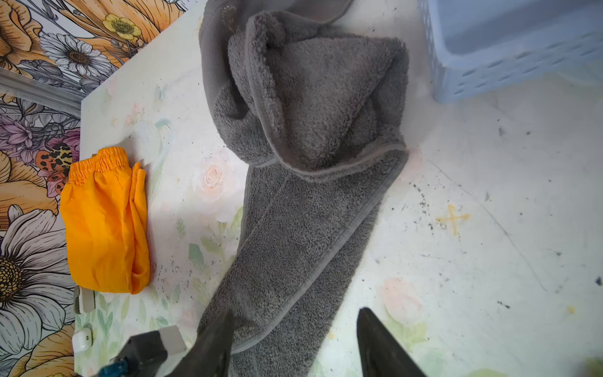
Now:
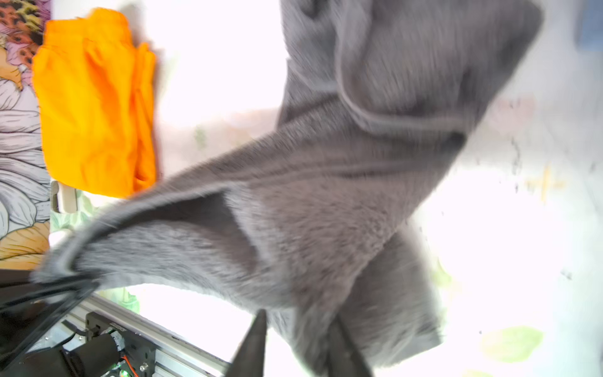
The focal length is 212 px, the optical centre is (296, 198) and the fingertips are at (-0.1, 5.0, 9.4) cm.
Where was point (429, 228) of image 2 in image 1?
[370, 278]
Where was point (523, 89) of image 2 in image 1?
[410, 142]
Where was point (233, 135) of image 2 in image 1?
[204, 221]
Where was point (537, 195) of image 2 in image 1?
[450, 230]
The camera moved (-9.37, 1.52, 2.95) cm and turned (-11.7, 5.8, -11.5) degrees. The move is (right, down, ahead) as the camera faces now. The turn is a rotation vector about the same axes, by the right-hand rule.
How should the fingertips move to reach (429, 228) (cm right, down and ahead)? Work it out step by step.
In image 1: (370, 278)
Lens distortion: small
Corrected for the turn = (370, 278) rotated by (11.7, -5.8, 11.5) degrees = (332, 240)
Parallax in x = 332 − 429 = -97 px
Pixels from centre = 332 − 296 = 36 px
Depth = (focal length × move right − pixels from centre × move ahead) / parallax = (212 × (-9.37) − 36 × 2.95) / (-97) = (-1986.44 − 106.2) / (-97) = -2092.64 / (-97) = 21.6 cm
Right of the camera ≈ 13.7 cm
Down from the camera ≈ 2.8 cm
Offset = (right, down, depth) − fingertips = (13.7, 2.8, 21.6) − (-0.1, 5.0, 9.4) = (13.8, -2.2, 12.2) cm
If I closed now, would that point be between the fingertips? no
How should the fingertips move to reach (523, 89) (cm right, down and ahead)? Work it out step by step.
In image 1: (410, 142)
Lens distortion: small
Corrected for the turn = (410, 142) rotated by (11.7, -5.8, 11.5) degrees = (403, 120)
Parallax in x = 403 − 523 = -120 px
Pixels from centre = 403 − 296 = 107 px
Depth = (focal length × move right − pixels from centre × move ahead) / parallax = (212 × (-9.37) − 107 × 2.95) / (-120) = (-1986.44 − 315.65) / (-120) = -2302.09 / (-120) = 19.2 cm
Right of the camera ≈ 20.6 cm
Down from the camera ≈ -9.3 cm
Offset = (right, down, depth) − fingertips = (20.6, -9.3, 19.2) − (-0.1, 5.0, 9.4) = (20.7, -14.3, 9.8) cm
If I closed now, would that point be between the fingertips? no
